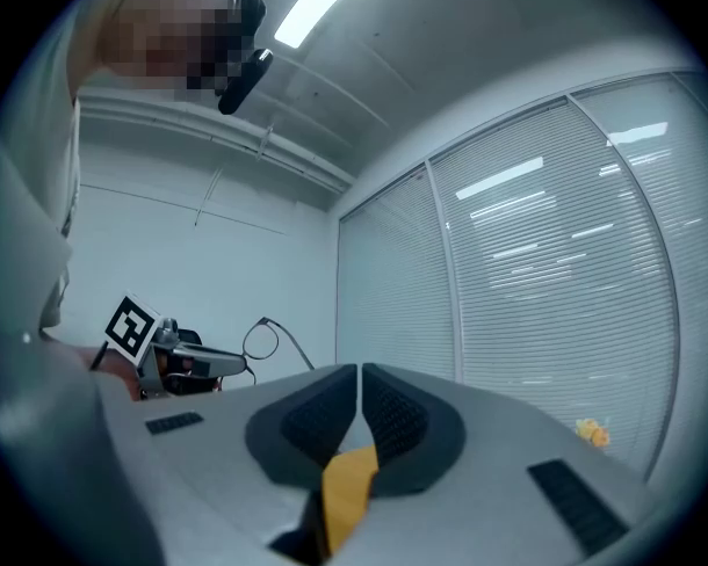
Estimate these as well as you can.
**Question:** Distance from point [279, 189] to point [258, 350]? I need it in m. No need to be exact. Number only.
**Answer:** 1.7

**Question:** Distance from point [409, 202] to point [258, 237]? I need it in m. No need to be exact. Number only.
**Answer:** 1.4

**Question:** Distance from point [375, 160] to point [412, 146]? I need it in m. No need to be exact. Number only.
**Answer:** 0.4

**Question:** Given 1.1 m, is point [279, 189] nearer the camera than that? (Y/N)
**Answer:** N

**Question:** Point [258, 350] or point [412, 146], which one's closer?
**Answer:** point [412, 146]

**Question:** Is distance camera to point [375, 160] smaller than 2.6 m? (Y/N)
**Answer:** Y

